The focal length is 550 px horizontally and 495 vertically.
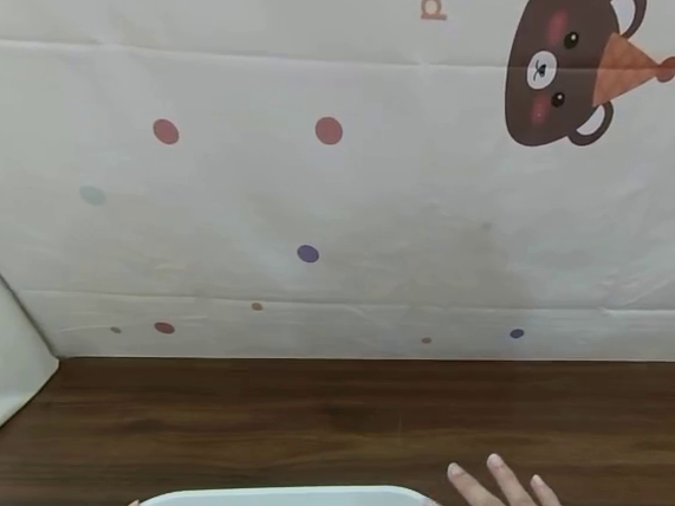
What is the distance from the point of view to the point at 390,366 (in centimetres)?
63.2

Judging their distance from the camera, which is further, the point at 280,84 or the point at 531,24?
the point at 280,84

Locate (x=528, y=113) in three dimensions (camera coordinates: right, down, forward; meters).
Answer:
(0.139, -0.113, 0.395)

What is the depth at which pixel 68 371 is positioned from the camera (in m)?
0.658

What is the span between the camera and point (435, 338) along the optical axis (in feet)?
1.924

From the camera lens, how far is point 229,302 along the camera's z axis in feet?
1.894

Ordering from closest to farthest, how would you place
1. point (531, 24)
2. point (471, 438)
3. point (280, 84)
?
point (531, 24), point (280, 84), point (471, 438)

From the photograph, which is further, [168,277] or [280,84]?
[168,277]

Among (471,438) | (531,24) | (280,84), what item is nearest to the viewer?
(531,24)

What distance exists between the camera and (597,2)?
34.7cm

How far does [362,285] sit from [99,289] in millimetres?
257

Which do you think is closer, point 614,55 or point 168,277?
point 614,55

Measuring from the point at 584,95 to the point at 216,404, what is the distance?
0.475 meters

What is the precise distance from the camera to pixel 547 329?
21.81 inches

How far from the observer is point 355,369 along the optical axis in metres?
0.631

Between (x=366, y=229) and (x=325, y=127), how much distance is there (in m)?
0.109

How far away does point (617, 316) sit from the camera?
0.520 metres

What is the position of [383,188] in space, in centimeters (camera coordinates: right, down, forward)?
(3.9, -5.8, 45.5)

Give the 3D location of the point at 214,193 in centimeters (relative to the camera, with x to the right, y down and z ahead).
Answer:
(-9.8, -5.3, 48.3)

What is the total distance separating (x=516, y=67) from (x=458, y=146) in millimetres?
75

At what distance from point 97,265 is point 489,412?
412 mm

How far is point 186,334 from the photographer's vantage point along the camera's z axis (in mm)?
627

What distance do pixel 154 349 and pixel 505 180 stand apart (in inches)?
17.32
